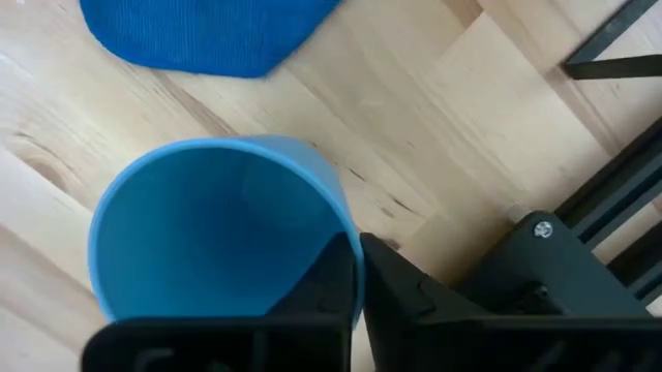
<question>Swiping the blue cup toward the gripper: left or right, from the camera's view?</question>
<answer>right</answer>
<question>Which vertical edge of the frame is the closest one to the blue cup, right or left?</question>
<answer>left</answer>
